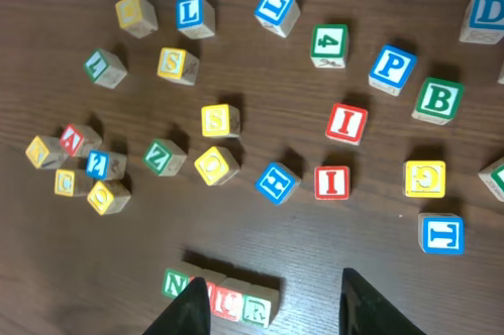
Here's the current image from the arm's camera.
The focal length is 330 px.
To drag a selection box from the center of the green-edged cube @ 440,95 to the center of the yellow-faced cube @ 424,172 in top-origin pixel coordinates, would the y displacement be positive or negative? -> positive
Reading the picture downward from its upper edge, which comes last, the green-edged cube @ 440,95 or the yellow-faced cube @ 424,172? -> the yellow-faced cube
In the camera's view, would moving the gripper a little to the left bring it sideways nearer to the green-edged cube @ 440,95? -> no
